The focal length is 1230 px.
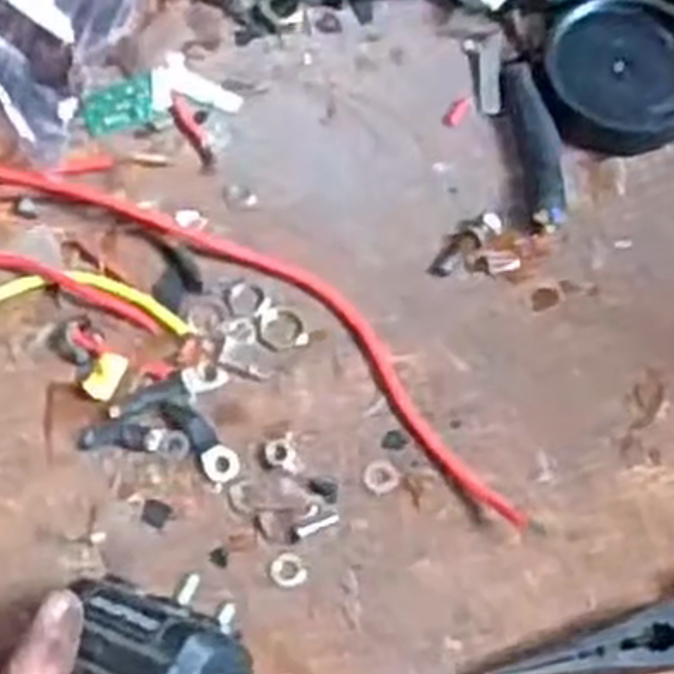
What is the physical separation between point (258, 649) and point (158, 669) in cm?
5.4

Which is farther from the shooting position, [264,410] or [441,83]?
[441,83]

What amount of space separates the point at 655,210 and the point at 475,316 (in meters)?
0.068

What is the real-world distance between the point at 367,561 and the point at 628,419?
89 mm

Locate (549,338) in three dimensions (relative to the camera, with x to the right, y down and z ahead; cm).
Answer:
(6.5, 0.1, 37.3)

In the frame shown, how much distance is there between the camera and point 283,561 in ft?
1.136

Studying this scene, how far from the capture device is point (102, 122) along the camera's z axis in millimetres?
405

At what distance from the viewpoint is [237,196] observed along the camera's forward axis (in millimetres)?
395

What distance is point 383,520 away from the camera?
35.0 cm

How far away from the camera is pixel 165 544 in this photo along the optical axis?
350 millimetres

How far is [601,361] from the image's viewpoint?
1.215 feet

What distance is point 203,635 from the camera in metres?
0.293

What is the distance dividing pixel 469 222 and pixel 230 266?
0.248 ft

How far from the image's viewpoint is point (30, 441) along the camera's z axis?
36.2 cm

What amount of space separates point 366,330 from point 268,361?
0.031m

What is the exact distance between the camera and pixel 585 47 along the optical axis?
405 mm

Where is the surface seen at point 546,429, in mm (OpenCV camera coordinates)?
(62, 27, 362)

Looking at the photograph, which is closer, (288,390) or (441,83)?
(288,390)

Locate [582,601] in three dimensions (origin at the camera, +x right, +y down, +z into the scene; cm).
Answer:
(6.9, 7.4, 34.0)

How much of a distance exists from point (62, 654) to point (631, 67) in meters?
0.255

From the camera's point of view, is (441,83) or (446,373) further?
(441,83)
